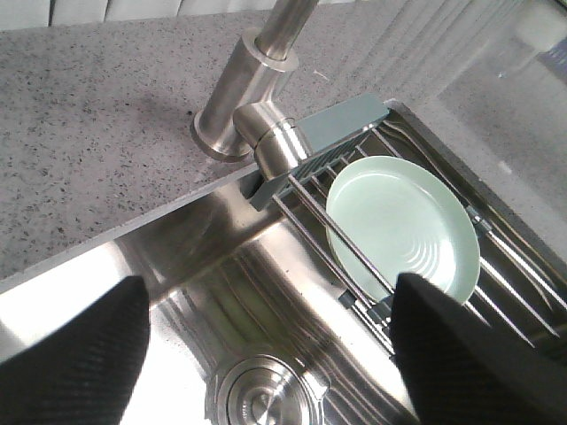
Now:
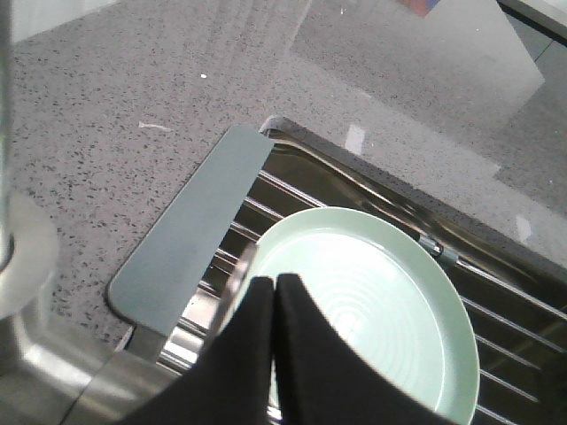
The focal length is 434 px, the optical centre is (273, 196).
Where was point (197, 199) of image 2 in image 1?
[333, 116]
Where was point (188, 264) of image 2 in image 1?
[318, 139]
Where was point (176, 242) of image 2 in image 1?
[316, 128]
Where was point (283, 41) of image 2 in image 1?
[424, 62]
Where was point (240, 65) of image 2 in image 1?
[385, 65]
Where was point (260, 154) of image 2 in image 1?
[377, 113]
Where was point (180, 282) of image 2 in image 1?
[312, 144]
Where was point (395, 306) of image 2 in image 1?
[432, 240]
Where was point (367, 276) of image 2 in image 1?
[420, 216]
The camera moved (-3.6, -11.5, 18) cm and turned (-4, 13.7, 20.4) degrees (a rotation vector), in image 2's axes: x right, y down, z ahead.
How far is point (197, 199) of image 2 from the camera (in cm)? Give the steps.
In image 1: (333, 116)
Lens distortion: small
Without the rotation = (333, 116) rotated by (4, -13.7, -20.4) degrees = (193, 87)
Disparity in y = 87 − 199 = -112 px
Pixels from centre = 87 − 196 = -109 px
Depth = (focal length × move down − pixels from centre × move ahead) ÷ disparity = (434 × (-11.5) − (-109) × 18) ÷ (-112) = (-4991 − (-1962)) ÷ (-112) = -3029 ÷ (-112) = 27.0 cm
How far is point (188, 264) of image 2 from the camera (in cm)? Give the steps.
In image 1: (318, 139)
Lens distortion: small
Without the rotation = (318, 139) rotated by (4, -13.7, -20.4) degrees = (187, 114)
Disparity in y = 114 − 264 = -150 px
Pixels from centre = 114 − 196 = -82 px
Depth = (focal length × move down − pixels from centre × move ahead) ÷ disparity = (434 × (-11.5) − (-82) × 18) ÷ (-150) = (-4991 − (-1476)) ÷ (-150) = -3515 ÷ (-150) = 23.4 cm
